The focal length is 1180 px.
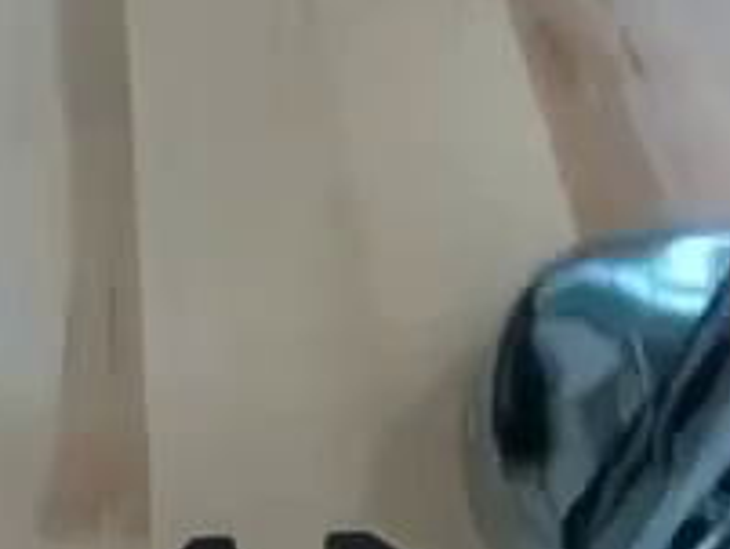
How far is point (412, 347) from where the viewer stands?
9.18 inches

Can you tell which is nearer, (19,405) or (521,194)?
(19,405)

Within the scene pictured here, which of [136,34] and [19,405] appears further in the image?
[136,34]

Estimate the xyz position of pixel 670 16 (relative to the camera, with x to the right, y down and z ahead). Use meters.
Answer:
(0.072, -0.062, 0.306)

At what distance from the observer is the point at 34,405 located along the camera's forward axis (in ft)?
0.69

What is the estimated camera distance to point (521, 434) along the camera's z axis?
0.21 metres

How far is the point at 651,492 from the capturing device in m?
0.19

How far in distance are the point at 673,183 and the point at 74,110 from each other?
132 mm

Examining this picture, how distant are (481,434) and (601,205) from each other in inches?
2.74

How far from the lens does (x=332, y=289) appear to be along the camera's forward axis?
0.24m

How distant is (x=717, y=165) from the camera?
276 mm

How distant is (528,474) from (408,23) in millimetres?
128

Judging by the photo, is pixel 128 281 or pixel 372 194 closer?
pixel 128 281

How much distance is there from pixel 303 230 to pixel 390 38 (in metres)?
0.06

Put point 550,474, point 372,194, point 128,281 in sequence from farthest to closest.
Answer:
point 372,194 > point 128,281 > point 550,474

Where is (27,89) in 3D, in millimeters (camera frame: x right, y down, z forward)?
(-75, -41, 260)

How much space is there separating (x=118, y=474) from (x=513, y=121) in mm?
124

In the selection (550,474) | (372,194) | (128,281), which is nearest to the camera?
(550,474)

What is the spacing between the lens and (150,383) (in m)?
0.22

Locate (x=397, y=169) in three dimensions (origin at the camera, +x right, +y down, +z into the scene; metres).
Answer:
(0.006, -0.022, 0.261)

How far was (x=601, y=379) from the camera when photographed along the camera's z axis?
0.683 ft

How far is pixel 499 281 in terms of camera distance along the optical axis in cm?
24.7
